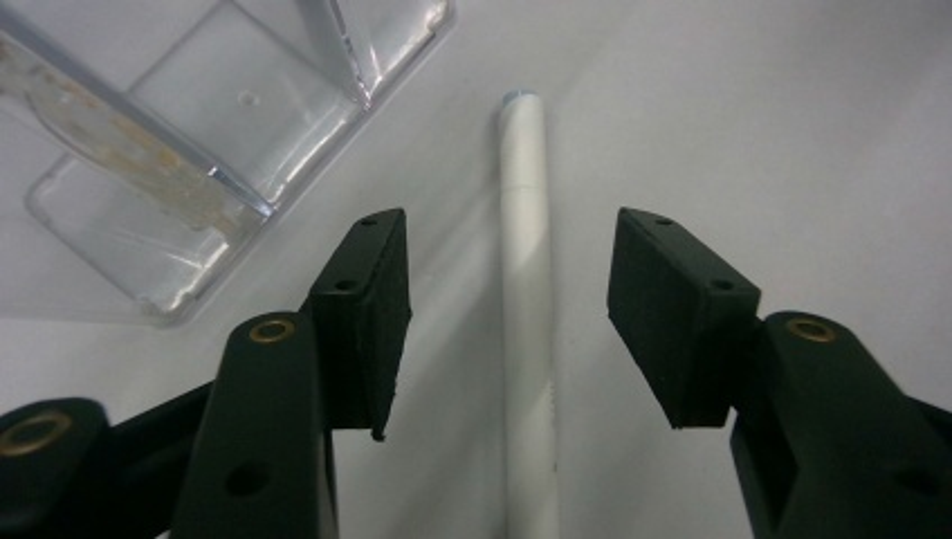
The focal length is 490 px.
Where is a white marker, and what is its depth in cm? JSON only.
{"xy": [528, 279], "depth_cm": 13.1}
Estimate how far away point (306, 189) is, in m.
0.140
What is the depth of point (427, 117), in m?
0.144
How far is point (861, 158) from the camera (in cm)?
14.5
